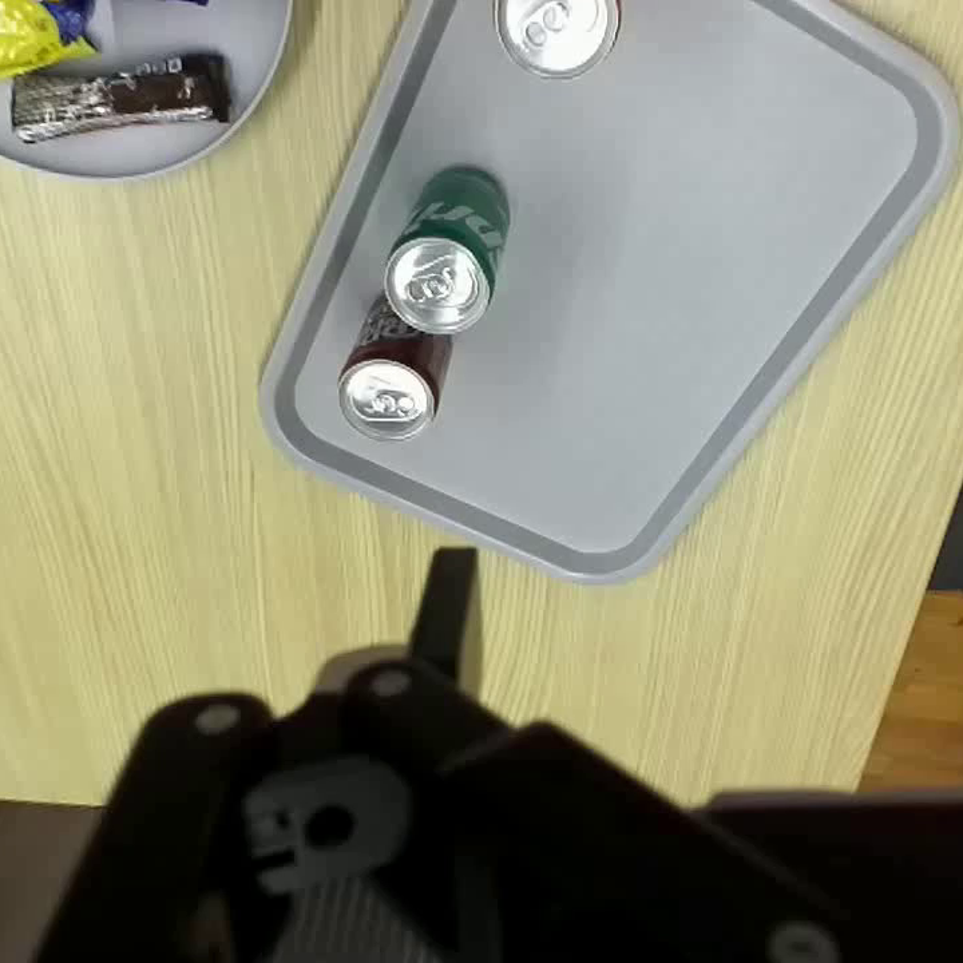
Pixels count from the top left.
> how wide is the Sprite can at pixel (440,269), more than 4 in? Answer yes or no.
no
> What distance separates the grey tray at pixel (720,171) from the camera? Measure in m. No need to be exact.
0.56
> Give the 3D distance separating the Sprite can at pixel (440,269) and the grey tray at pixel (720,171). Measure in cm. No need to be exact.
18
